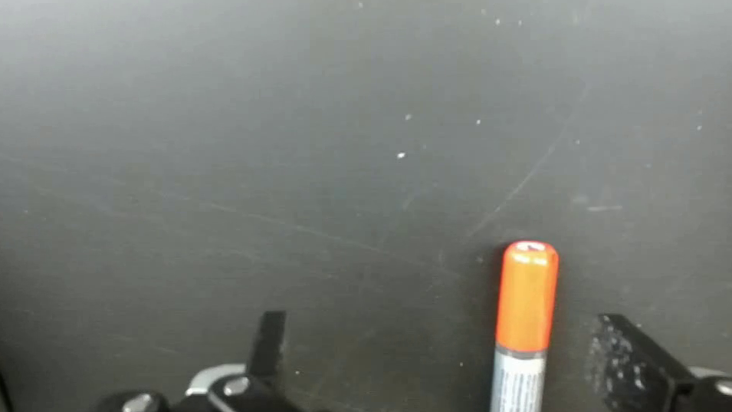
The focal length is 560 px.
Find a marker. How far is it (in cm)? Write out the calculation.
Position in the image: (522, 355)
Opposite edges: (495, 346), (546, 352)
Size in the image = √((546 − 495)² + (352 − 346)²) = 51 px
True size ≈ 1.7 cm
Distance = focal length × true size / size in the image = 560 × 1.7 / 51 = 18.7 cm
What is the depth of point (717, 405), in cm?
10.9
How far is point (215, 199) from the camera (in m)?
0.210
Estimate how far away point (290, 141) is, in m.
0.201
